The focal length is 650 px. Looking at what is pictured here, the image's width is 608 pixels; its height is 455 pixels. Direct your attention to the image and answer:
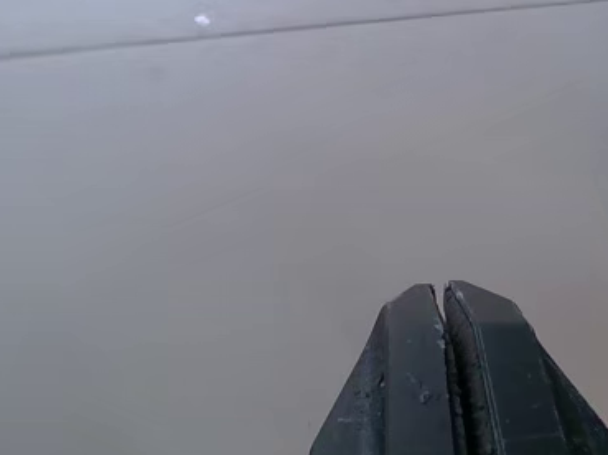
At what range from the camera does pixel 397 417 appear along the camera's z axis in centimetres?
6.3

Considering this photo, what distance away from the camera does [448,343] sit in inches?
2.98

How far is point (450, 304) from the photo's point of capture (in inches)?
3.27

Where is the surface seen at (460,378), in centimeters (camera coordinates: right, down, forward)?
(1.8, 1.7, 7.1)

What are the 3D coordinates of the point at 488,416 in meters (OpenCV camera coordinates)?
(0.019, 0.019, 0.063)

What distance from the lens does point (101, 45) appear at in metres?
0.24

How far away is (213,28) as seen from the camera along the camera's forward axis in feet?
0.84

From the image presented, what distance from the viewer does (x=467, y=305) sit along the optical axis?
0.260 feet

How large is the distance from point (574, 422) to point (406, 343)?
20mm

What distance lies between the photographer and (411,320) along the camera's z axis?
7.9 cm

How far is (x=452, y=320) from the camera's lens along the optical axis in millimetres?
79

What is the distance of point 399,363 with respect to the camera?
0.231 feet

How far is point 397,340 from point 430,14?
247 mm

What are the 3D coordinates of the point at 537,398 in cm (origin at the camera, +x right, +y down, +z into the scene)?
(2.4, 1.8, 6.4)

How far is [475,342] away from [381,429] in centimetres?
1.6
